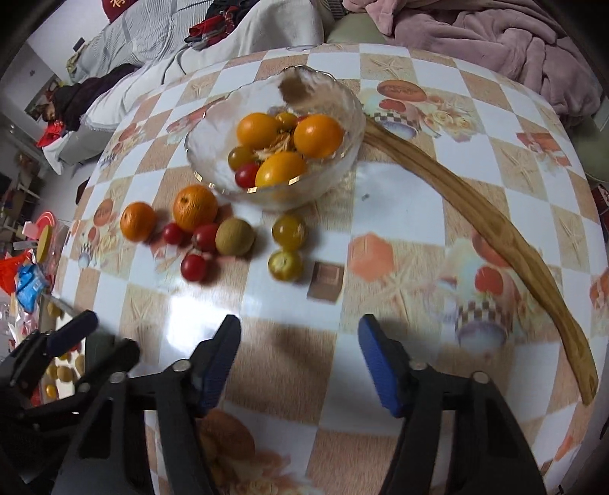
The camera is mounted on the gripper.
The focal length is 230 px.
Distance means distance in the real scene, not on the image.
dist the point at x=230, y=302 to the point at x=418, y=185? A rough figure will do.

16 cm.

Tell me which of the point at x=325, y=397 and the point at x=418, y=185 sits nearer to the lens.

The point at x=325, y=397.

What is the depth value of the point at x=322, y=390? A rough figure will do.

13 cm.

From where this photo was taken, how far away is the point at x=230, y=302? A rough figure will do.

16 cm.

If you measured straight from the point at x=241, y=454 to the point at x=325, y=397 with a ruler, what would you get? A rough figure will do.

8 cm.

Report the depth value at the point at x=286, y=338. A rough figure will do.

14 cm.

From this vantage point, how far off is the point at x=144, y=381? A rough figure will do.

6 cm.

